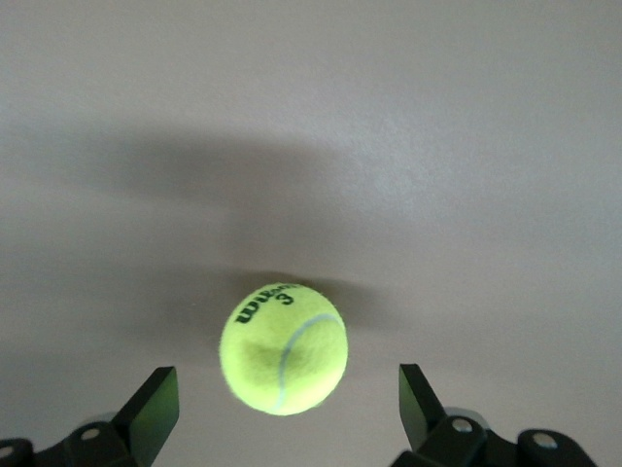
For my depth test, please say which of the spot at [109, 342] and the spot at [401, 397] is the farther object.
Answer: The spot at [109, 342]
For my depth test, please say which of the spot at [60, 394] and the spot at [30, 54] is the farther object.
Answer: The spot at [60, 394]
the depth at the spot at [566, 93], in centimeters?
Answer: 21.2 centimetres
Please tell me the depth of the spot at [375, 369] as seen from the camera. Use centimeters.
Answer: 23.8 centimetres
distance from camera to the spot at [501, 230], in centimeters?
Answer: 22.5 centimetres
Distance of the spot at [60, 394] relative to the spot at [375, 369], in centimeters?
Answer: 19.8 centimetres
